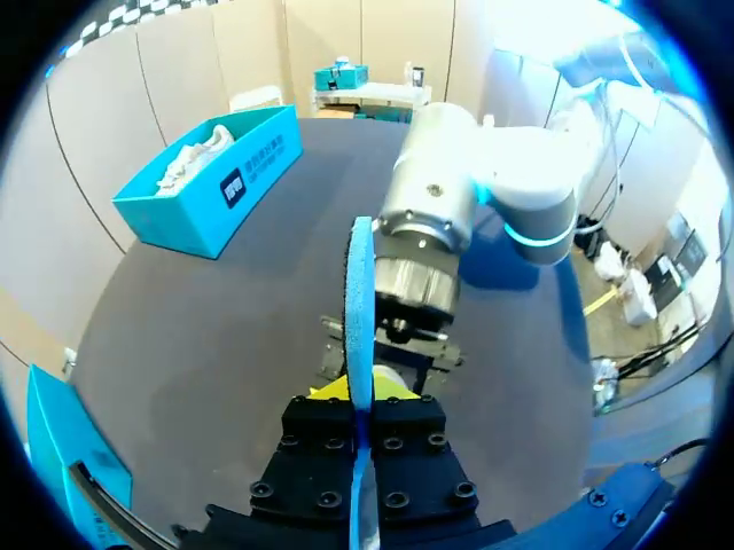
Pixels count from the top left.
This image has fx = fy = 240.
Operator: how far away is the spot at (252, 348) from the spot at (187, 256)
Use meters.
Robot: 0.243 metres
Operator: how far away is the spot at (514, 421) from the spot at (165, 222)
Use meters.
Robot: 0.583 metres
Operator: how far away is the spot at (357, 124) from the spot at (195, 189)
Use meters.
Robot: 0.594 metres
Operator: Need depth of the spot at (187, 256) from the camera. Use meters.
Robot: 0.357 metres
